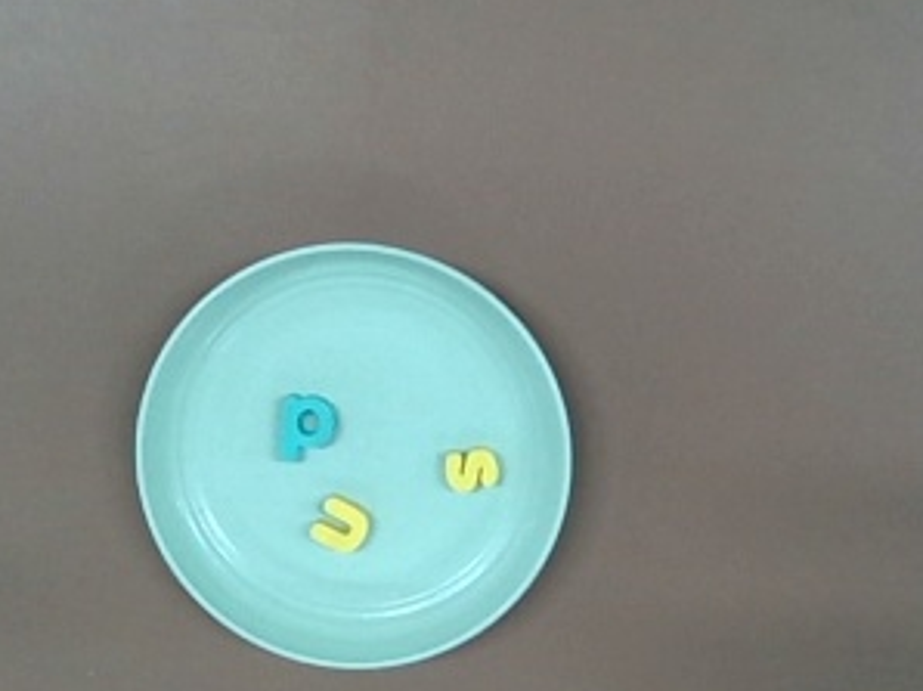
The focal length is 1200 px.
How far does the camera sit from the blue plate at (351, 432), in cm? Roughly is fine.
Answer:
56 cm
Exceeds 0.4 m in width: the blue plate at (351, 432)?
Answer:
no
